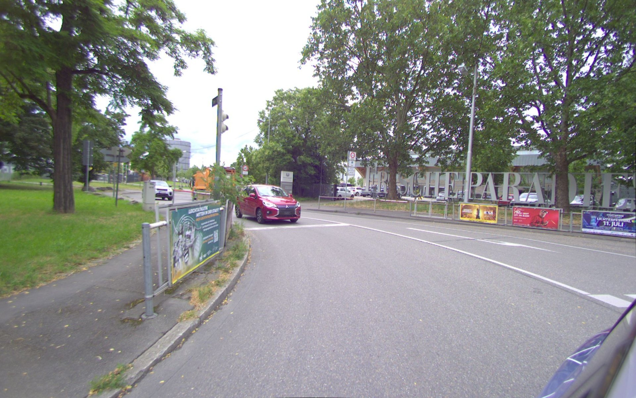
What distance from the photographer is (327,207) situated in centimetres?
2588

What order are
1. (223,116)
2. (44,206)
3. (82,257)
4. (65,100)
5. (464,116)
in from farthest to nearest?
1. (464,116)
2. (44,206)
3. (65,100)
4. (223,116)
5. (82,257)

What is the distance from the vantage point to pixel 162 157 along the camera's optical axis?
6024cm

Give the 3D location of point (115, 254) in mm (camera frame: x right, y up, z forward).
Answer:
(-3493, -1012, 5792)

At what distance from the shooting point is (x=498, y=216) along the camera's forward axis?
54.0ft

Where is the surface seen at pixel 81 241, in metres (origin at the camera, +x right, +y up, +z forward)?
(-4.22, -0.81, 5.97)

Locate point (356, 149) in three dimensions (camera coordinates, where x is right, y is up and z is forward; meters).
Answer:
(3.38, 3.47, 26.16)

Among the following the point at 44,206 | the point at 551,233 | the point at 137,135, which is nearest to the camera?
the point at 44,206

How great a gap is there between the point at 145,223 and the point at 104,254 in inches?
118

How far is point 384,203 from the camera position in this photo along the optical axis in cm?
2584

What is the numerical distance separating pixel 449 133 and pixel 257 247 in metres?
26.8

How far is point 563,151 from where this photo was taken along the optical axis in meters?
18.9

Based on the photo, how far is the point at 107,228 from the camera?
7.52 m

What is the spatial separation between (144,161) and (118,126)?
16.2 metres

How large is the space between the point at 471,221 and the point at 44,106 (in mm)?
18259

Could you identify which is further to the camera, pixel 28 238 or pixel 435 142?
pixel 435 142

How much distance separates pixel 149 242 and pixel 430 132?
79.4 feet

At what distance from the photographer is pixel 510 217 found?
18.4 m

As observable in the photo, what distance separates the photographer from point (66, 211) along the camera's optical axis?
10050 millimetres

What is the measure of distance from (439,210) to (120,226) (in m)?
19.2

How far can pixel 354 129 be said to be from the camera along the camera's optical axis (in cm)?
2608

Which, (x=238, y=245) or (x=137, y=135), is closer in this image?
(x=238, y=245)

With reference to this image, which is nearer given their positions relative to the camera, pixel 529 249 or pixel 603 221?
pixel 529 249
